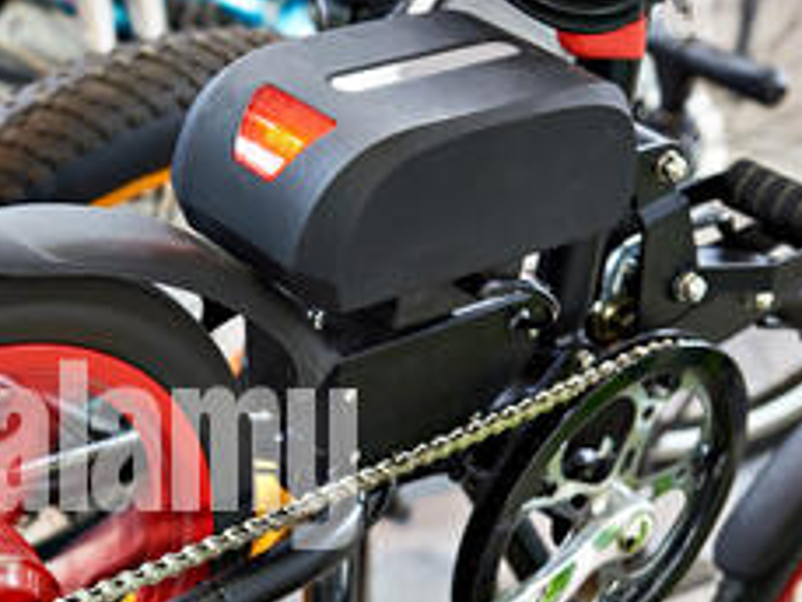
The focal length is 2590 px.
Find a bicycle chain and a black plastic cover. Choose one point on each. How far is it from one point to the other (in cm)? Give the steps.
Bicycle chain: pixel (232, 544), depth ≈ 131.6 cm
Black plastic cover: pixel (408, 159), depth ≈ 121.6 cm
Difference across the image ≈ 19.9 cm
Depth difference = 131.6 - 121.6 = 10.0 cm
Total distance = √(difference across the image² + depth difference²) = √(19.9² + 10.0²) = 22.3 cm
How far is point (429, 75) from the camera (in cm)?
125.9
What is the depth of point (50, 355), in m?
1.247
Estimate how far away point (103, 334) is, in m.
1.257
